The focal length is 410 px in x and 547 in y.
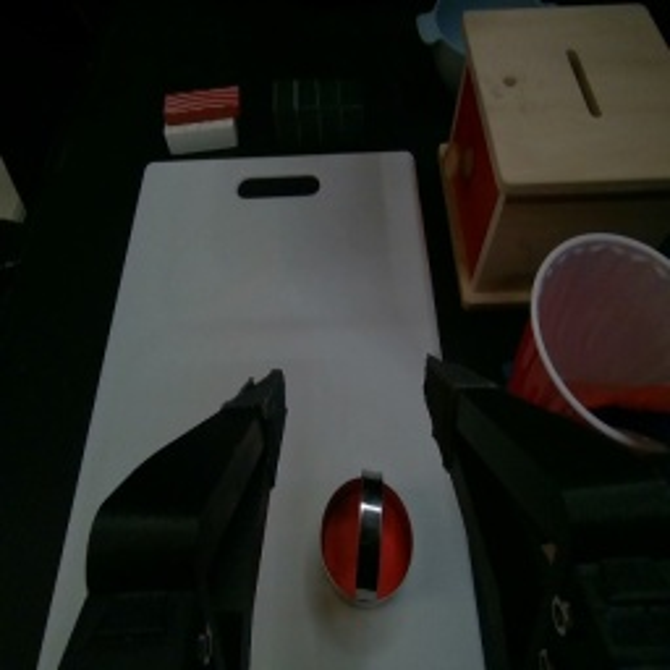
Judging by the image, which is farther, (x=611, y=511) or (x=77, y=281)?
(x=77, y=281)

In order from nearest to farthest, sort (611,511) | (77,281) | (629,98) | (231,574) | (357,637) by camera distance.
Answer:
(611,511)
(231,574)
(357,637)
(629,98)
(77,281)

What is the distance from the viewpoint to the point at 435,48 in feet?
1.441

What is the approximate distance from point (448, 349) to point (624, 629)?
10.68 inches

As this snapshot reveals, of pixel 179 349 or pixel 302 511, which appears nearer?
pixel 302 511

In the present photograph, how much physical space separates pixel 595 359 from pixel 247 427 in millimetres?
271

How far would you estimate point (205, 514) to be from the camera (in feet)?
0.242

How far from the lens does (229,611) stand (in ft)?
0.325

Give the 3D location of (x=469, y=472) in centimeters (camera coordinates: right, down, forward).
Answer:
(3.9, 3.0, 11.8)

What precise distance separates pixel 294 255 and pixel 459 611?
0.251 metres

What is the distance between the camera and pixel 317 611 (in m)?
0.250

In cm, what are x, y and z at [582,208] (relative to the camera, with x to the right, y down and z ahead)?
(17.0, -6.6, 28.0)

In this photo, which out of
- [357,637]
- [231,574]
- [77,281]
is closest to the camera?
[231,574]

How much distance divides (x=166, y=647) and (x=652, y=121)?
359 mm

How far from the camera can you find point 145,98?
50.7 centimetres

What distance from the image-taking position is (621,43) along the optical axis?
1.050ft

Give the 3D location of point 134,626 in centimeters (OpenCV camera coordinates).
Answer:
(-3.3, 3.6, 6.7)

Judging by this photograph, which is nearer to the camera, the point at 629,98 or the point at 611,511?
the point at 611,511

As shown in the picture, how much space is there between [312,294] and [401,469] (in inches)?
5.42

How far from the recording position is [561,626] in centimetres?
7.5

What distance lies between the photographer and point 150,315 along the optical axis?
355 millimetres

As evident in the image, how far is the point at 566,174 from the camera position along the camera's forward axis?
0.263m

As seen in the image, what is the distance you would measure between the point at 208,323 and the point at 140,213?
138 millimetres
